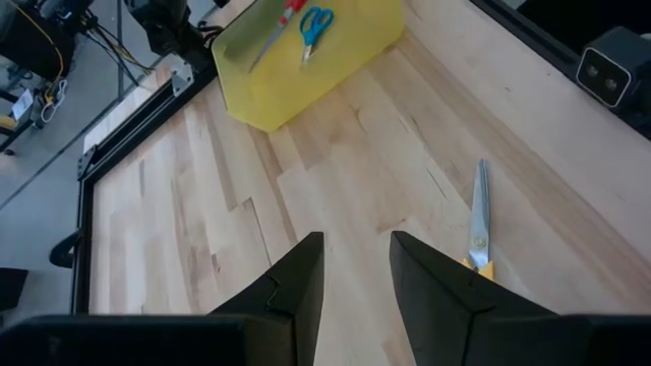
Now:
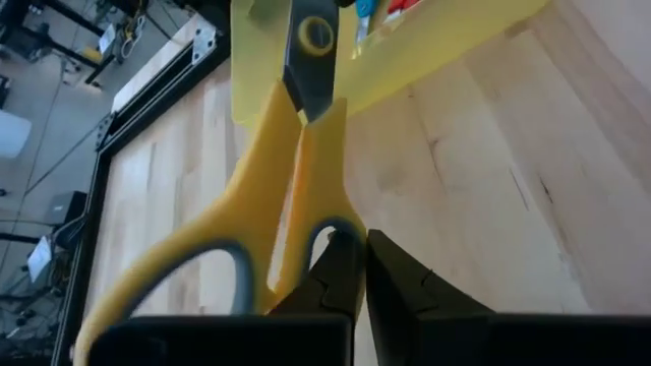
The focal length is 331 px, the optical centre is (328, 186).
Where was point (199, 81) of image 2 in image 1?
[180, 108]
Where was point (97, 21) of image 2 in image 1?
[8, 88]
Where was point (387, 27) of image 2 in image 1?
[321, 50]
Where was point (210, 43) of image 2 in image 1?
[188, 78]
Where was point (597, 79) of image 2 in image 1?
[427, 67]
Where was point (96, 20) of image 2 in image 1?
[7, 87]
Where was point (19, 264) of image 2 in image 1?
out of view
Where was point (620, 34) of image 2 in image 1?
[433, 46]
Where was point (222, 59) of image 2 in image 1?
[198, 90]
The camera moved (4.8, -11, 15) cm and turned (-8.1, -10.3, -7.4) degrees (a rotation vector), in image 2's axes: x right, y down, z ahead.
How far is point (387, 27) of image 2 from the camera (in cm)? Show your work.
Same point in image 1: (321, 50)
Lens distortion: small
Without the rotation = (321, 50) rotated by (8.1, 10.3, 7.4) degrees = (405, -7)
Disparity in y = -7 - 27 = -34 px
Pixels from centre = -7 - 186 = -193 px
Depth = (focal length * move down - pixels from centre * move ahead) / disparity = (331 * (-11) - (-193) * 15) / (-34) = (-3641 - (-2895)) / (-34) = -746 / (-34) = 21.9 cm
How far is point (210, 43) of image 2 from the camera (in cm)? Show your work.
Same point in image 1: (188, 78)
Lens distortion: small
Without the rotation = (188, 78) rotated by (8.1, 10.3, 7.4) degrees = (265, 17)
Disparity in x = 265 - 210 = 55 px
Pixels from centre = 265 - 328 = -63 px
Depth = (focal length * move right - pixels from centre * move ahead) / disparity = (331 * 4.8 - (-63) * 15) / 55 = (1588.8 - (-945)) / 55 = 2533.8 / 55 = 46.1 cm
